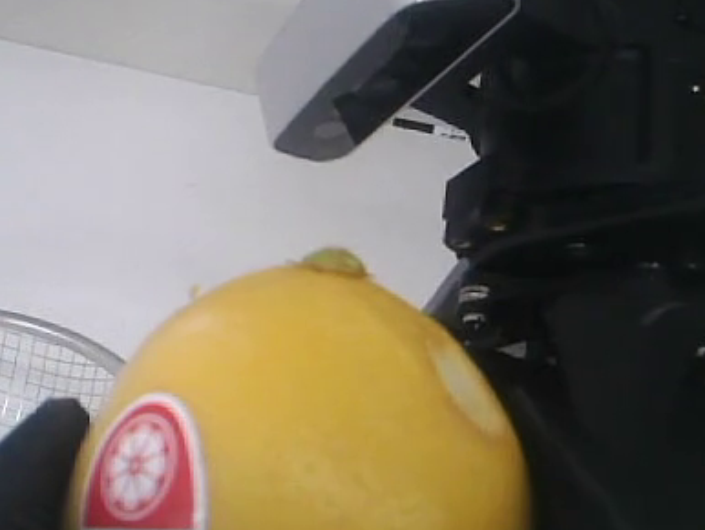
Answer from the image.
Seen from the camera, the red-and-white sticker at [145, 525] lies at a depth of 8 centimetres.
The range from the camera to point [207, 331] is 10 centimetres.
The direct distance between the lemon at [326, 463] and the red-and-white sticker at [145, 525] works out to 2 centimetres.
